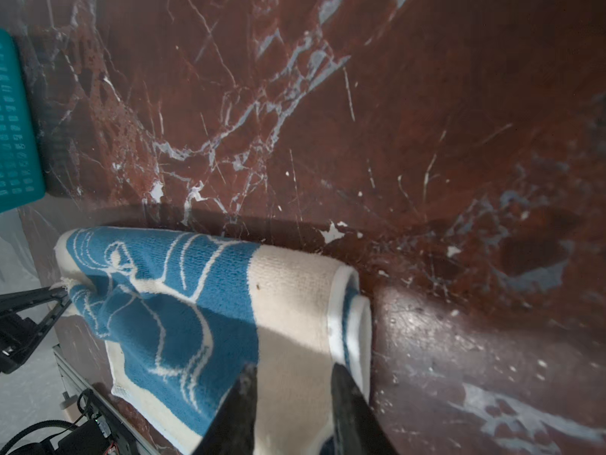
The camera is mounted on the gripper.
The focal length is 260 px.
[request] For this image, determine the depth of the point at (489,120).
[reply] The depth of the point at (489,120) is 8.9 centimeters.
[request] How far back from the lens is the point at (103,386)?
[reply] In camera coordinates, the point at (103,386) has a depth of 42.9 centimeters.
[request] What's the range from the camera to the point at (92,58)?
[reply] The point at (92,58) lies at roughly 21.3 centimeters from the camera.
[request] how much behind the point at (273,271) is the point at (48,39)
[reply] The range offset of the point at (48,39) beyond the point at (273,271) is 12.5 centimeters.
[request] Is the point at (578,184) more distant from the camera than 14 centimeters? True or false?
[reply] False
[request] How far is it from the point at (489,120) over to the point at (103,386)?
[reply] The direct distance between the point at (489,120) and the point at (103,386) works out to 60.8 centimeters.
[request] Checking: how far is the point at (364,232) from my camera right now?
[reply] The camera sees the point at (364,232) at a depth of 12.0 centimeters.
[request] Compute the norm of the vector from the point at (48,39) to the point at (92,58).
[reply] The Euclidean distance from the point at (48,39) to the point at (92,58) measures 9.5 centimeters.
